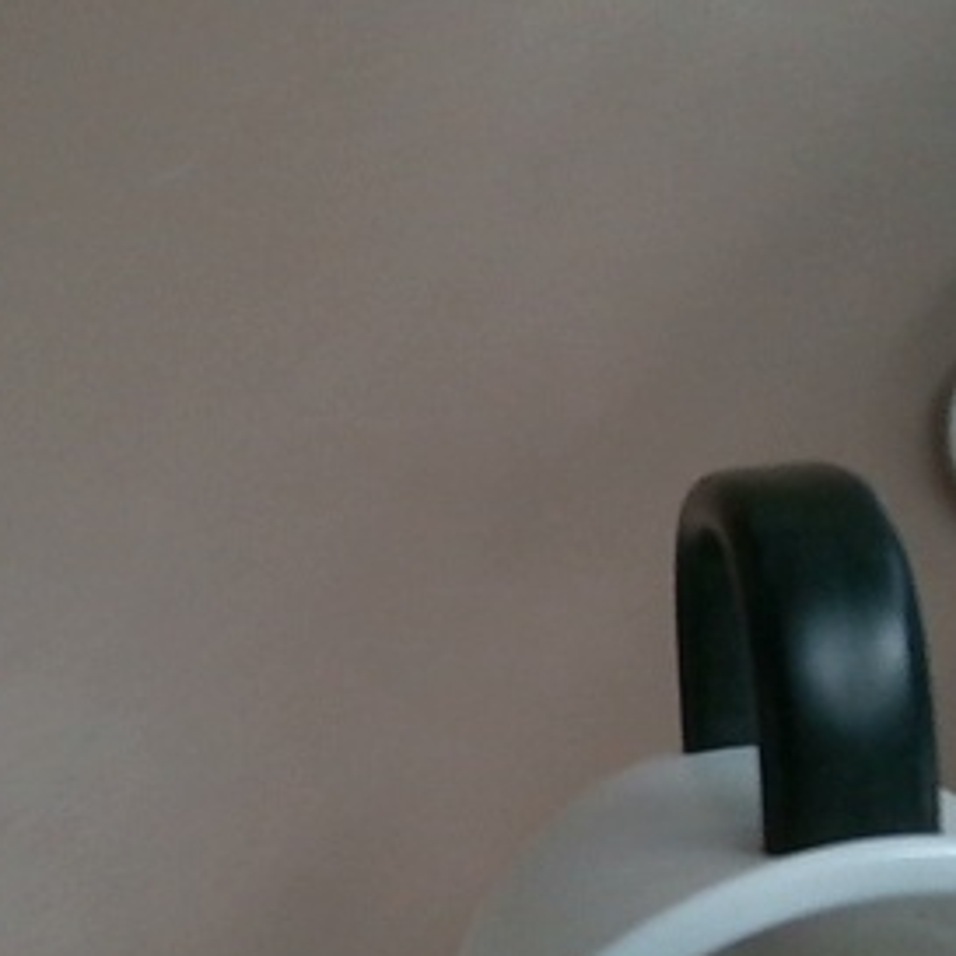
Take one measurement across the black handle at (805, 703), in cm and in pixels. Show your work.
True span ≈ 3.7 cm
Opposite edges: (779, 468), (821, 844)
Span in the image = sqrt((821 - 779)^2 + (844 - 468)^2) = 378 px
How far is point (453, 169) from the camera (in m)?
0.400
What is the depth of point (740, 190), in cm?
40.7
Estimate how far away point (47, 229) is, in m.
0.394
